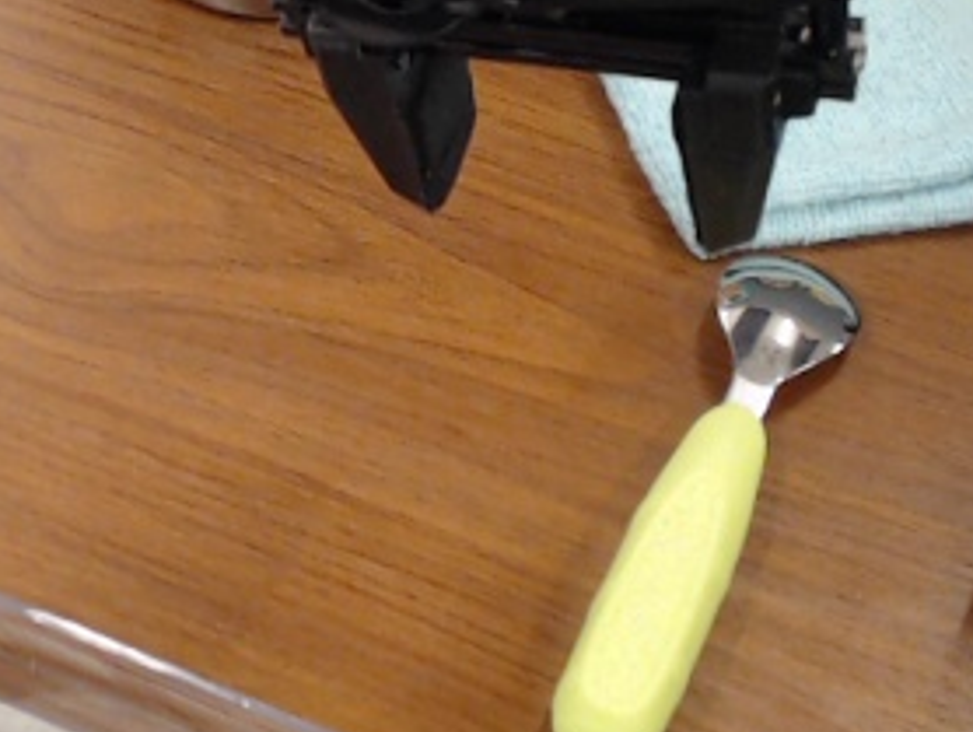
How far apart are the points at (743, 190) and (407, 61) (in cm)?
6.0
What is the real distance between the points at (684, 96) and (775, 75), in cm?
1.5
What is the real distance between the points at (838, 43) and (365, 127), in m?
0.085
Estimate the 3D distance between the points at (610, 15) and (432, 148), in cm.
4.9
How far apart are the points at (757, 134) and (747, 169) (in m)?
0.010
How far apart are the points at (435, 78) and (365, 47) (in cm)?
2.8
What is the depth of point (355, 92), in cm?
36.6
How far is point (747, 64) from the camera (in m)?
0.334
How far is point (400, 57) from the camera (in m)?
0.359
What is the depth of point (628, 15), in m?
0.349
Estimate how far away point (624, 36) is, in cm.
34.7
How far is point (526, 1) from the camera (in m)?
0.332
